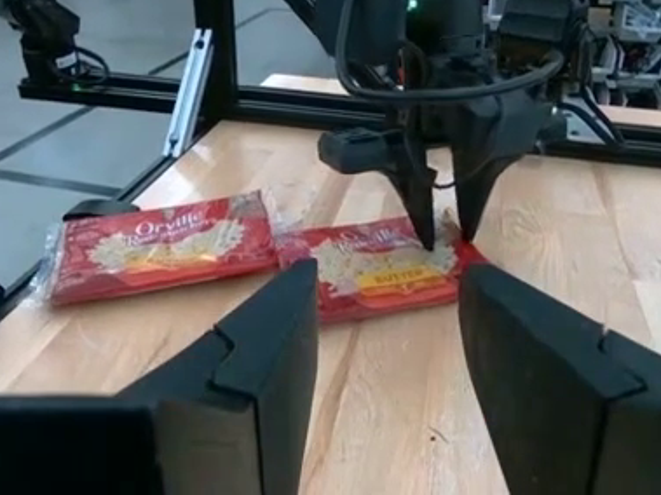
How far are the pincers' tips from the red food packet located at (126, 253), in inches?

Estimated at 13.4 in.

